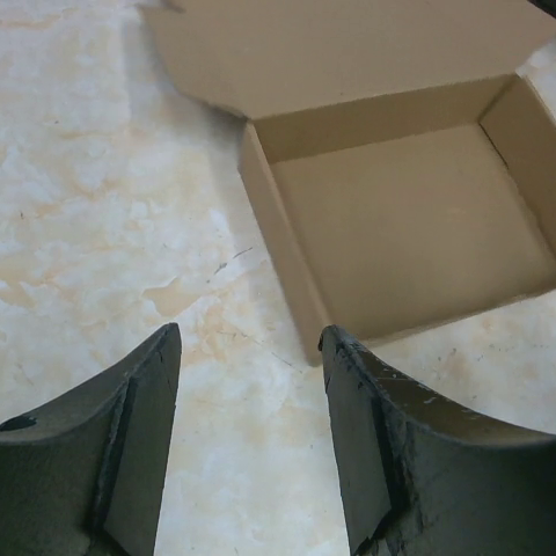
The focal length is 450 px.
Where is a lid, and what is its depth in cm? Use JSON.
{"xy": [260, 58], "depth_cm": 37.9}
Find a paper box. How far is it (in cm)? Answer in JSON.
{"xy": [422, 196], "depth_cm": 40.9}
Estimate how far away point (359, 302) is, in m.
0.364
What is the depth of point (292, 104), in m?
0.351
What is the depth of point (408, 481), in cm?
6.9
